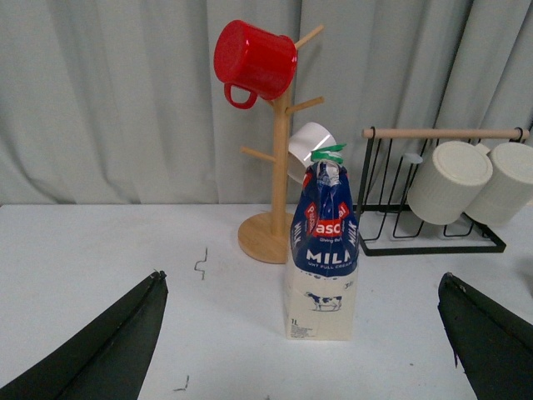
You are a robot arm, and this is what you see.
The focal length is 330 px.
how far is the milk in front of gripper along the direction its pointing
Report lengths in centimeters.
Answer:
16.3 cm
